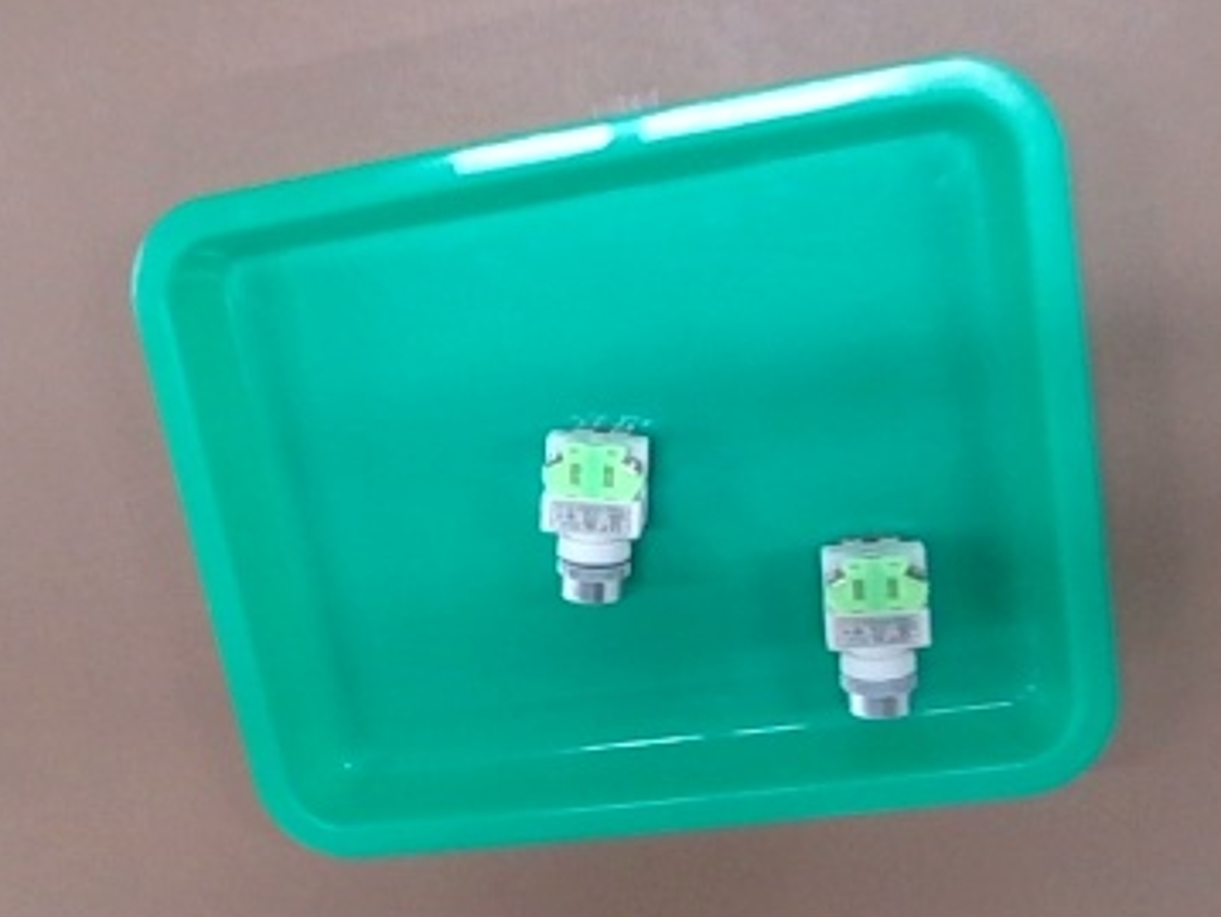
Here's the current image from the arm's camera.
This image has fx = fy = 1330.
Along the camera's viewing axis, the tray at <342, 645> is 55cm out.
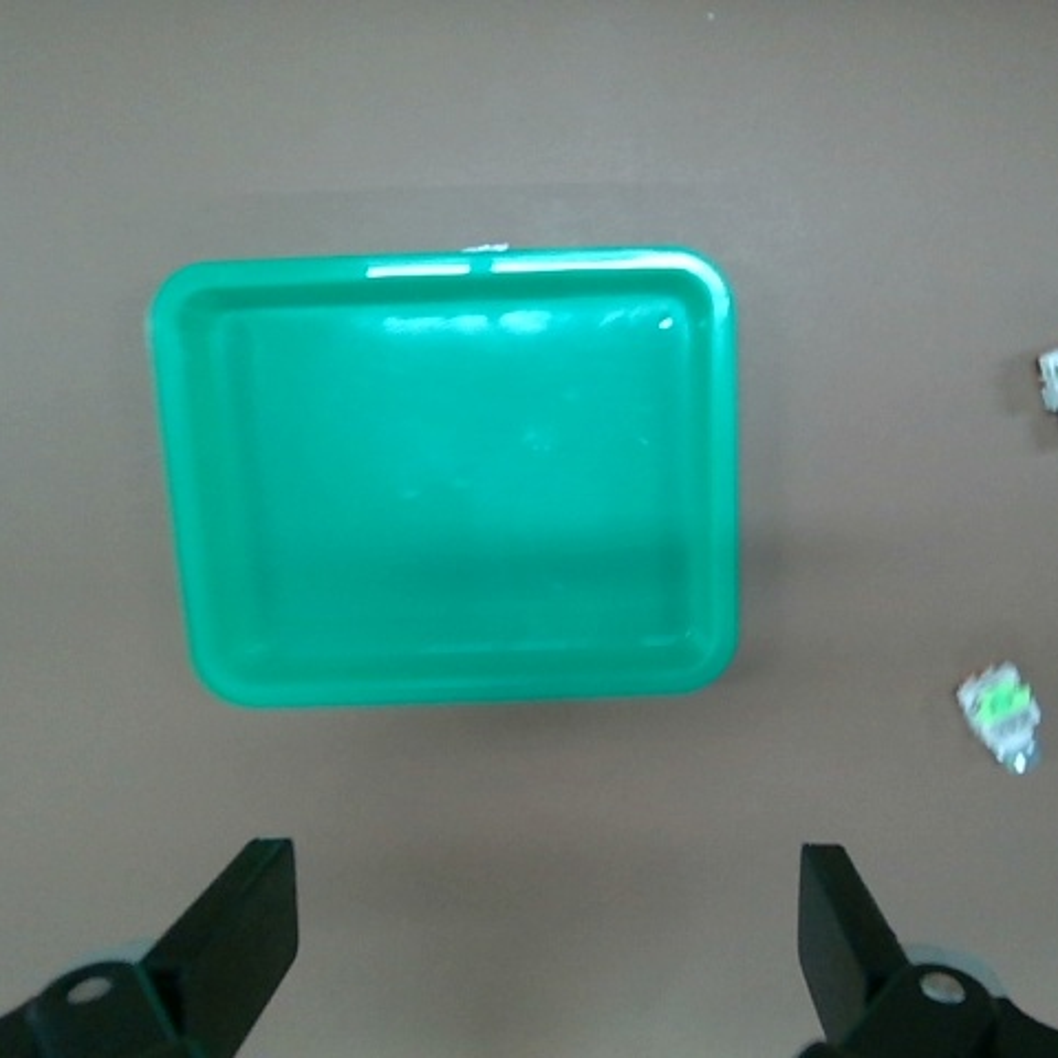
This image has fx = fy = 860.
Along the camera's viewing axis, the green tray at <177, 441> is 49cm out.
